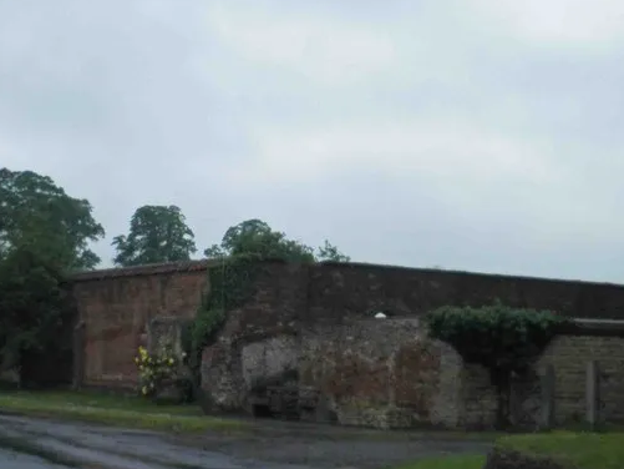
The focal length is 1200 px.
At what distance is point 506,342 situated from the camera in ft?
88.2

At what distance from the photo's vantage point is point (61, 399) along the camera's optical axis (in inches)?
1450

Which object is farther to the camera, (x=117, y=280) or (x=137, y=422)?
(x=117, y=280)

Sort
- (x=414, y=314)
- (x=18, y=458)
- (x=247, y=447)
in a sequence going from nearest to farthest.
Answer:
(x=18, y=458) < (x=247, y=447) < (x=414, y=314)

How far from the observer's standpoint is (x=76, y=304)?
41.4m

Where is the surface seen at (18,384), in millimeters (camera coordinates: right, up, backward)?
(-10731, -5489, -43293)

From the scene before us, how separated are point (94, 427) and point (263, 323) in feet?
20.4

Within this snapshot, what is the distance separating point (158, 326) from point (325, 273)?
5494 mm

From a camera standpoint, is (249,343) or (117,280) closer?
(249,343)

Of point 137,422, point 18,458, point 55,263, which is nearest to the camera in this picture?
point 18,458

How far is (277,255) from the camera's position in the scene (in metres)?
32.9

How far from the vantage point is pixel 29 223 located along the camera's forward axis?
141 feet

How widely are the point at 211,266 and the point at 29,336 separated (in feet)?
31.5

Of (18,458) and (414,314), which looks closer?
(18,458)

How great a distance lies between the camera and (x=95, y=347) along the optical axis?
40.3 m

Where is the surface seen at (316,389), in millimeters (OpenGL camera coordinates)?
(113, -3874, -30088)

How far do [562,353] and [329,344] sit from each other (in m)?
5.66

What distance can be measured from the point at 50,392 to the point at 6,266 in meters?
4.59

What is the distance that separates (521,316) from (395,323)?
9.76ft

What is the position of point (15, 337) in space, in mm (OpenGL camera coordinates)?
(-10097, -3508, -40377)

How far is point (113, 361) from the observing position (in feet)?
129

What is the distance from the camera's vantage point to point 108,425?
28041mm

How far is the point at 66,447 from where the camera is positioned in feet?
71.3
